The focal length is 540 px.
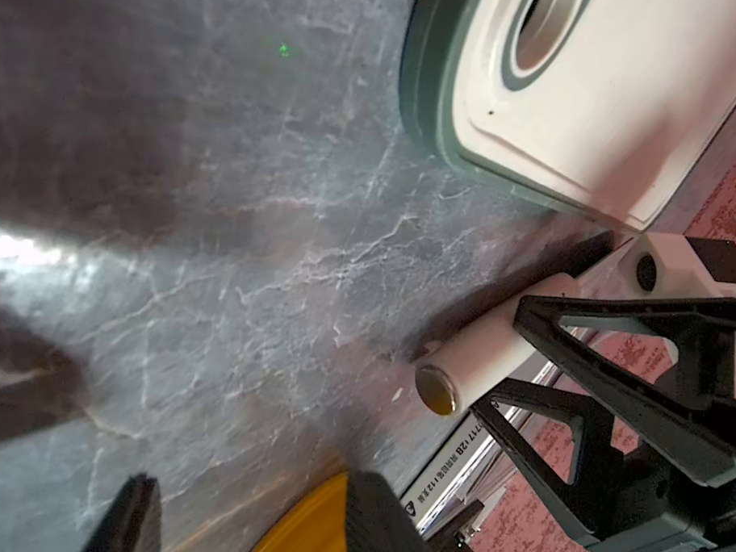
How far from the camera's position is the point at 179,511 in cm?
14.8

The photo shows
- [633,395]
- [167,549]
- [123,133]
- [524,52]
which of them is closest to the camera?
[123,133]

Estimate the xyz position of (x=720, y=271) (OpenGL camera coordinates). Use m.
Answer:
(0.168, 0.006, -0.313)

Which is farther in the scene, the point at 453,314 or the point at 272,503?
the point at 453,314

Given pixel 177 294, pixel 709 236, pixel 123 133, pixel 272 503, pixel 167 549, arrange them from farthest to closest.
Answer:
pixel 709 236
pixel 272 503
pixel 167 549
pixel 177 294
pixel 123 133

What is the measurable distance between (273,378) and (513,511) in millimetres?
856

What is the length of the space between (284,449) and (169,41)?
0.139 metres

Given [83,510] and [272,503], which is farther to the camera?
[272,503]

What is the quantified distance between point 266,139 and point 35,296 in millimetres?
44

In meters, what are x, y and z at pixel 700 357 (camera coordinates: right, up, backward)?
(0.123, -0.026, -0.247)

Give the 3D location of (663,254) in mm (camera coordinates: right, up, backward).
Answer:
(148, 14, -322)

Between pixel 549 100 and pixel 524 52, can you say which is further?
pixel 549 100

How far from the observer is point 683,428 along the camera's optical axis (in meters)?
0.228

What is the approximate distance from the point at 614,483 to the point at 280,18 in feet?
0.937

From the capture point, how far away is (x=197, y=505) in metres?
0.154

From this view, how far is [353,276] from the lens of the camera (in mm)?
147

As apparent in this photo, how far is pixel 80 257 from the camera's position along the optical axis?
0.075 m

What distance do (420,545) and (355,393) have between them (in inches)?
4.55

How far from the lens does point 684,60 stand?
24.9cm

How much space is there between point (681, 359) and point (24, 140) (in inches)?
10.09

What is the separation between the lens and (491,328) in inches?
10.08

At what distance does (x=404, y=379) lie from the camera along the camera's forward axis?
0.234 m

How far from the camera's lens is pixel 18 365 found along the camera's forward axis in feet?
0.254
